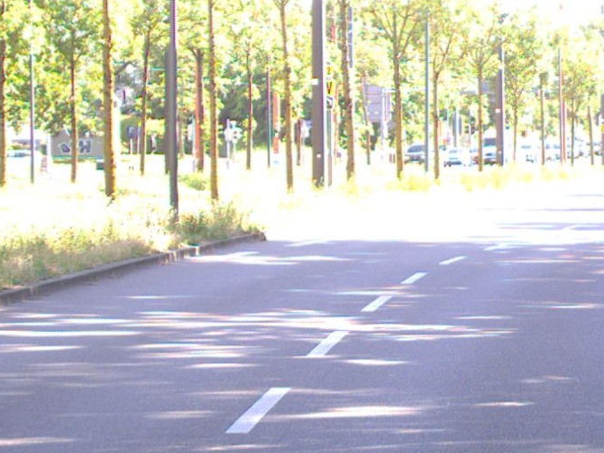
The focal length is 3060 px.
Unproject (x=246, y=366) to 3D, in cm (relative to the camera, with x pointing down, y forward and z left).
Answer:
(96, 2115, 38)

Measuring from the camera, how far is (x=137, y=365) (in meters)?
21.1

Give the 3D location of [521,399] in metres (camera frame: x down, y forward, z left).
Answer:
(1.06, 18.81, -1.35)

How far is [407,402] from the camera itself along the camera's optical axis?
60.2 ft

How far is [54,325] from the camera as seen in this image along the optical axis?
82.4 ft

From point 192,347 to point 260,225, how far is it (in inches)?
976

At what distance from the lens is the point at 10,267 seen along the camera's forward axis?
97.5ft

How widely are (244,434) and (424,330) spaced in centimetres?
942

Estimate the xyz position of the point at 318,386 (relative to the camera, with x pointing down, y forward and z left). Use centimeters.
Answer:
(101, 1944, -10)

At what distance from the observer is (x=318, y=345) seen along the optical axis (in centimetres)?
2345

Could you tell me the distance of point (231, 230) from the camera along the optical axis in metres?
44.6

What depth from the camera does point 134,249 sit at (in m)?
36.1

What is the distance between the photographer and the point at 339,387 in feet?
64.1

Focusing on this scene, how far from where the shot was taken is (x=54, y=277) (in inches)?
1205
